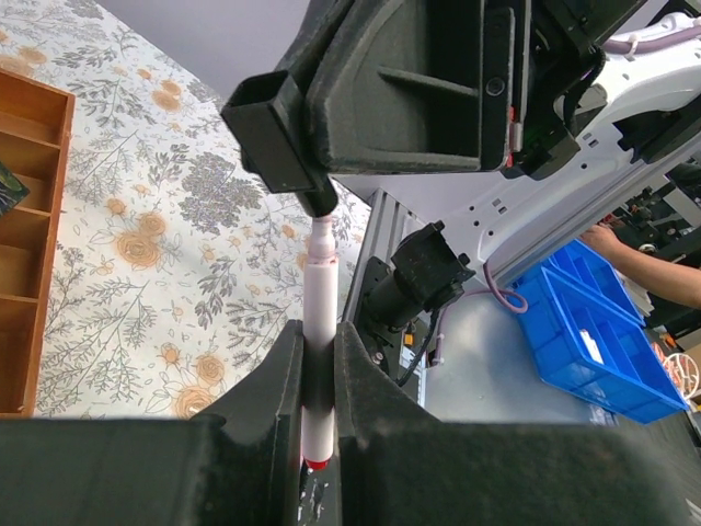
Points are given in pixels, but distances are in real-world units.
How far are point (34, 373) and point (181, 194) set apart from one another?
0.298m

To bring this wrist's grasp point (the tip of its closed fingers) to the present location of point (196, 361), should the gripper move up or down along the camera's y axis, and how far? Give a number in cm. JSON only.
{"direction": "down", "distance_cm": 6.9}

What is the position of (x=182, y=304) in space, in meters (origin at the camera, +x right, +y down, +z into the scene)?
(-0.164, 0.040, 0.451)

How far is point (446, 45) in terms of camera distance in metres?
0.152

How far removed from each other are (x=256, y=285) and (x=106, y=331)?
0.582ft

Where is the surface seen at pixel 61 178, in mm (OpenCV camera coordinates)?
(-250, -74, 394)

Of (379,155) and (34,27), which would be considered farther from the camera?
(34,27)

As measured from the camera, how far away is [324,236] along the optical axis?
11.5 centimetres

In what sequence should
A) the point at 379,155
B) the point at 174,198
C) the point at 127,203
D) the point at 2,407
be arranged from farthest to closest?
1. the point at 174,198
2. the point at 127,203
3. the point at 2,407
4. the point at 379,155

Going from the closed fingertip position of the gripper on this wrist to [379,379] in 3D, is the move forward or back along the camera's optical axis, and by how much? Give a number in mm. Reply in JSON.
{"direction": "back", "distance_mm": 54}

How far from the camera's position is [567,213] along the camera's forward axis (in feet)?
2.584

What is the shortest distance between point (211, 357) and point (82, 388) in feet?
0.378

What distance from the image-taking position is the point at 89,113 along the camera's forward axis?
1.747ft

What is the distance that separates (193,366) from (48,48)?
447mm

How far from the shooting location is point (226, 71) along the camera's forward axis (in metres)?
0.773

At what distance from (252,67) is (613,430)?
823 millimetres

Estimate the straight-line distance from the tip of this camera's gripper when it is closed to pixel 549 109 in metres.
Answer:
0.194

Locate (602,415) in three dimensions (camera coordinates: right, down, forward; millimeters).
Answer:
(453, 275, 863)

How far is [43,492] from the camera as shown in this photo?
2.9cm

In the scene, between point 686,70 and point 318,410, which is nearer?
point 318,410

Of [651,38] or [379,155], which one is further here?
[651,38]

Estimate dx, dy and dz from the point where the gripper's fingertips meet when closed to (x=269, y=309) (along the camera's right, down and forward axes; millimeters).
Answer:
(-80, 31, 370)

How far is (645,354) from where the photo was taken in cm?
97.1

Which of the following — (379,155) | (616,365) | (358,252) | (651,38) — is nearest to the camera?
(379,155)

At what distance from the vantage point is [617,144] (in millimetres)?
463

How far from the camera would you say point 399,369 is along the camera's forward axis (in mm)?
583

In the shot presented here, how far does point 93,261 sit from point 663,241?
4.676 ft
